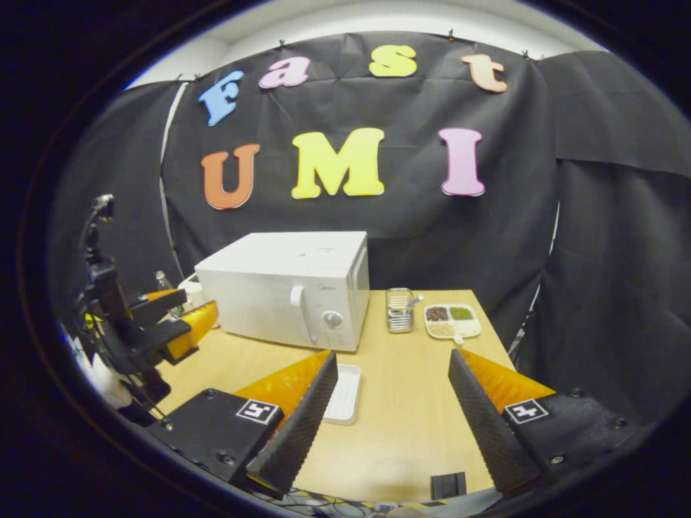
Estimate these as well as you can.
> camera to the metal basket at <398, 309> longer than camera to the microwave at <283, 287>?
Yes.
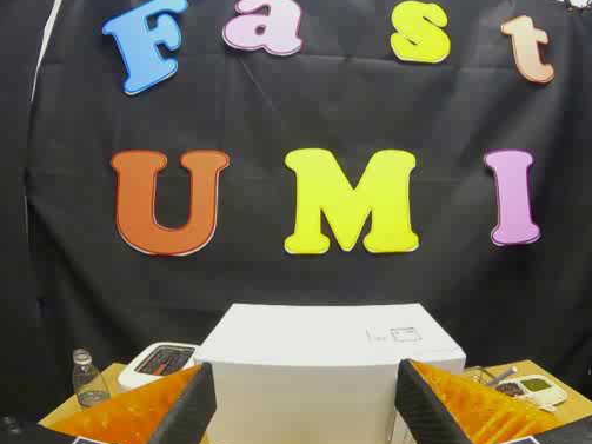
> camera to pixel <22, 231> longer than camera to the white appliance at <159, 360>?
Yes.
